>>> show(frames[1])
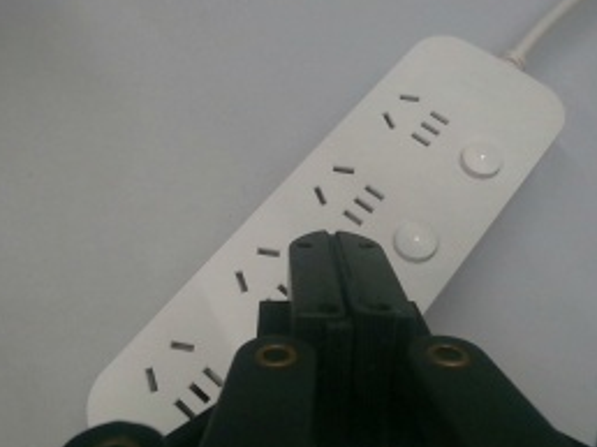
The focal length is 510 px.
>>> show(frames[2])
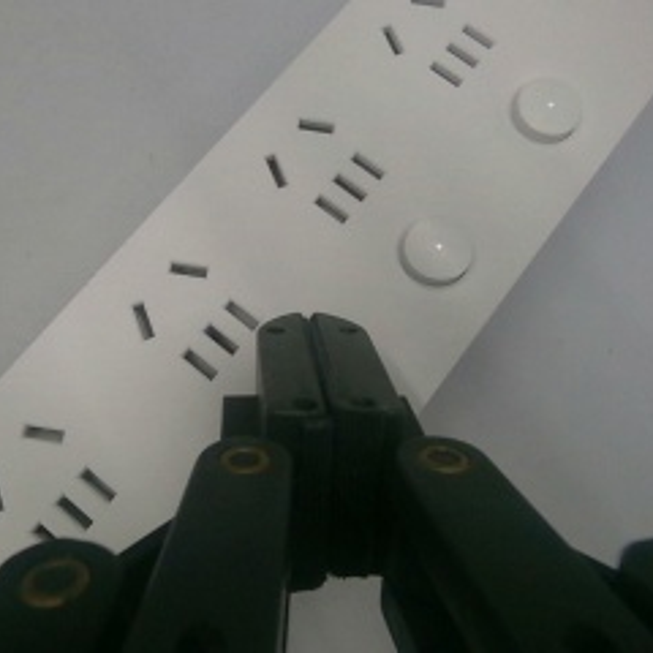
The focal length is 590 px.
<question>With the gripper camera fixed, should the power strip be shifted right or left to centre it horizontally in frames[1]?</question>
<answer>left</answer>
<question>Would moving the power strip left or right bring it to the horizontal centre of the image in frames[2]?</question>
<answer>right</answer>
